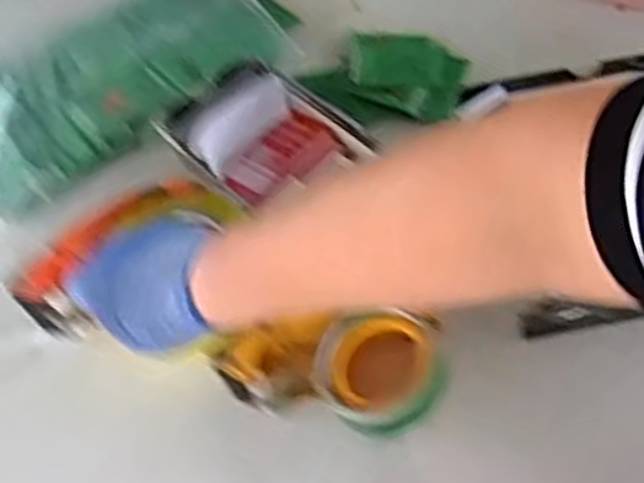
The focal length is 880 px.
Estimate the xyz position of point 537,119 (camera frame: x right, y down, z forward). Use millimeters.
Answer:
(88, -50, 347)

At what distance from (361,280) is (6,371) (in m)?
0.364

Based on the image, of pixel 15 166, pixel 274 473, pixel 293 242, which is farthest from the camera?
pixel 15 166

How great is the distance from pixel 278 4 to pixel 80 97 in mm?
202

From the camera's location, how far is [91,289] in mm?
555

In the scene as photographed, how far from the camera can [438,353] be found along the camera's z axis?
61.9cm

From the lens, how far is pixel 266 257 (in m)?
0.458

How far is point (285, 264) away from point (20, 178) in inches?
15.75

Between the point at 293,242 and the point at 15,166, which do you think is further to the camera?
the point at 15,166

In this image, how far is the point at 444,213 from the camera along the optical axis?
1.256 feet

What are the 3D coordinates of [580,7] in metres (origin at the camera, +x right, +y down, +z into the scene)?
(0.238, -0.215, 0.777)

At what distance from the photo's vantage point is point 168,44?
0.827 meters

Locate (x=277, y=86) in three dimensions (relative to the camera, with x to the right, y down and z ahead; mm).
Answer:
(-35, -131, 759)

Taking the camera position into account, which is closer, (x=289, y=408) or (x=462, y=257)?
(x=462, y=257)

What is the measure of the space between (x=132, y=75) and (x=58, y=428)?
12.38 inches

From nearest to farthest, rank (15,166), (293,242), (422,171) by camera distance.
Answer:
(422,171) < (293,242) < (15,166)

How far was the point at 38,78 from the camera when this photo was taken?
820mm

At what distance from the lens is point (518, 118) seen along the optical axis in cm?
35.4

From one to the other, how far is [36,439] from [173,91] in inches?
12.11

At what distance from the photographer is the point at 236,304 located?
19.25 inches

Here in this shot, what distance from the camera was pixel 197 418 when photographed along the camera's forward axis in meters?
0.643

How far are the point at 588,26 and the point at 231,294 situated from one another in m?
0.473

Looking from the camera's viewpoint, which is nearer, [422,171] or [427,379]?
[422,171]
